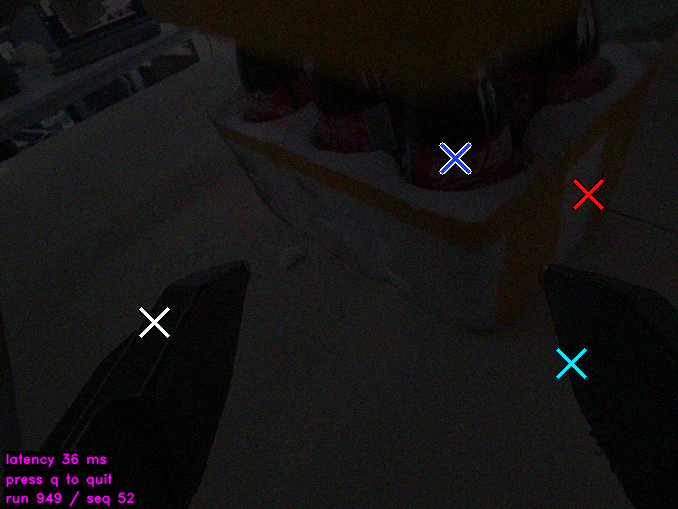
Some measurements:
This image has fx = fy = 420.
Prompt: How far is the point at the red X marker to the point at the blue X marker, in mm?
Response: 100

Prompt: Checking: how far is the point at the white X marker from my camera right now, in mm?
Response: 69

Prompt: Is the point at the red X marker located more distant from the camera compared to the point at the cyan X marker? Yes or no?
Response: Yes

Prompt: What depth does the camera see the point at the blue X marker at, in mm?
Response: 183

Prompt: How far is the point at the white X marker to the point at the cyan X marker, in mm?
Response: 85

